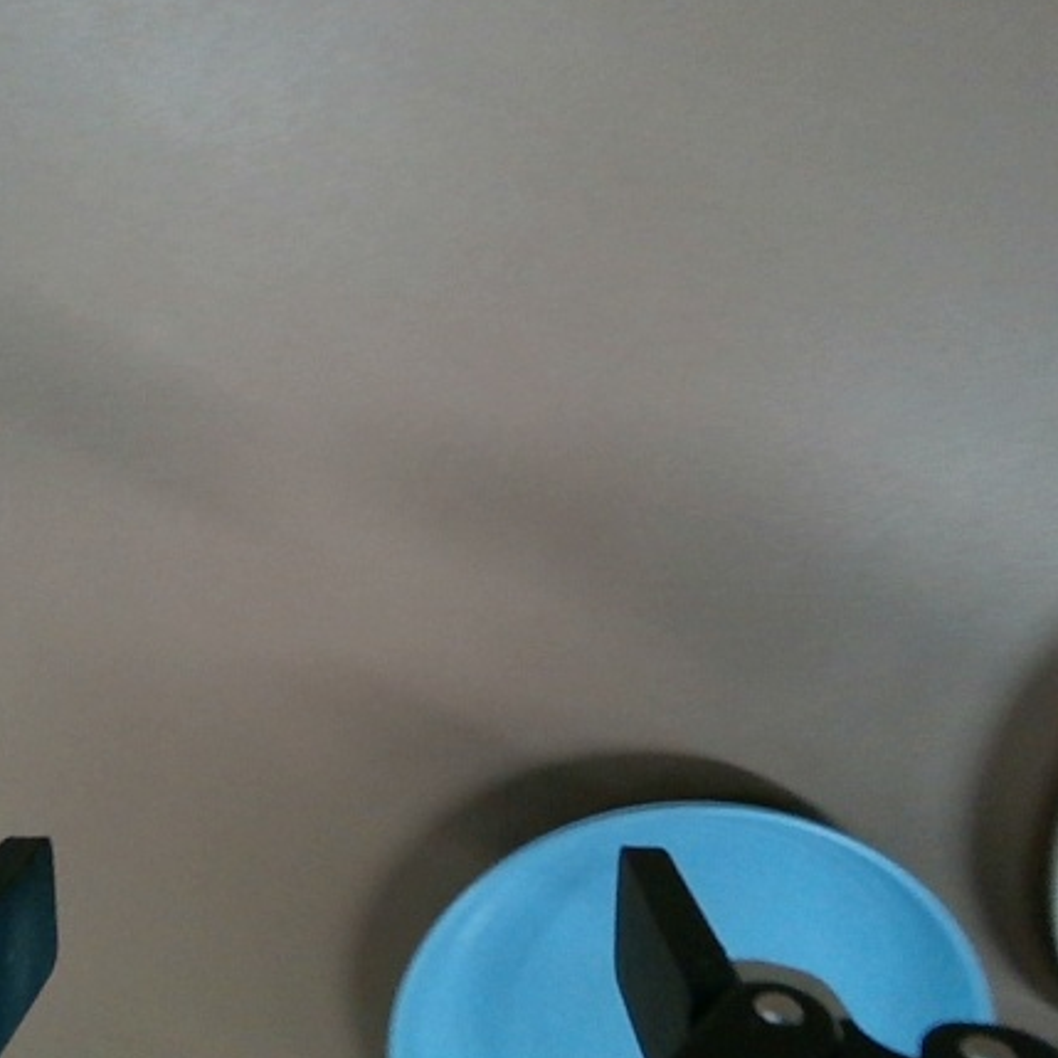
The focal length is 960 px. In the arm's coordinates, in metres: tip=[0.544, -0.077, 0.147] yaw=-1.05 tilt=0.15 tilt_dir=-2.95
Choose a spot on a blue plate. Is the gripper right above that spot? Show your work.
Blue plate: pixel (506, 1024)
Spot straight below the gripper: (387, 616)
Gap right in the image ≈ 0.039 m
Gap up in the image ≈ -0.153 m
Image right, in the arm's axes = (cos(yaw), sin(yaw)) = (cos(-1.05), sin(-1.05)) = (0.498, -0.867)
Image up, in the arm's axes = (-sin(yaw), cos(yaw)) = (0.867, 0.498)
Move = gap right × image right + gap up × image up = 0.039 × (0.498, -0.867) + (-0.153) × (0.867, 0.498) = (-0.113, -0.110) m
Goal = tip + move = (0.544, -0.077) + (-0.113, -0.110) = (0.431, -0.187) m
Distance to move = √((-0.113)² + (-0.110)²) = 0.158 m
Lined up (within 0.02 m)? 0.158 ≥ 0.02, so no
